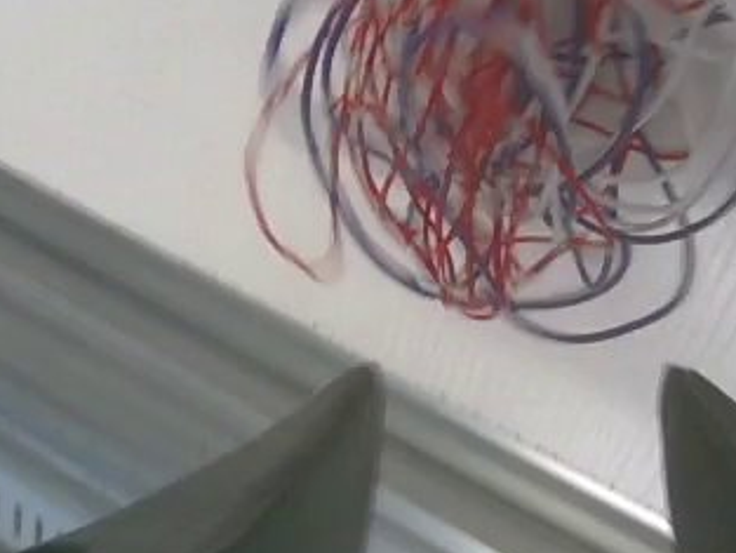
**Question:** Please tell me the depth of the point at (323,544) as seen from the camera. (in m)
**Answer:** Somewhere near 0.105 m.

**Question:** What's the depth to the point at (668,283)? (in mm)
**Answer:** It's about 218 mm away.

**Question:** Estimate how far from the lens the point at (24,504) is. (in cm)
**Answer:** It's about 38.7 cm away.

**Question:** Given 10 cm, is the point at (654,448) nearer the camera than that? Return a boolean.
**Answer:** False

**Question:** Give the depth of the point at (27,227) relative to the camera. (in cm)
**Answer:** Looks like 33.3 cm.

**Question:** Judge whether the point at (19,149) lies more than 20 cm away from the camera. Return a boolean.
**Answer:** True

